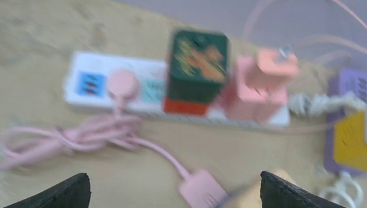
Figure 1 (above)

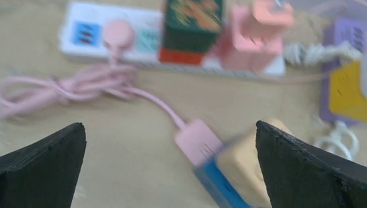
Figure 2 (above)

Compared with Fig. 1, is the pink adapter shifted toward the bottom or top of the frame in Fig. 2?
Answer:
top
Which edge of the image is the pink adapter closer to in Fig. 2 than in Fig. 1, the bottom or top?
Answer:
top
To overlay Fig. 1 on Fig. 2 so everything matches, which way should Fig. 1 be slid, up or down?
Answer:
up
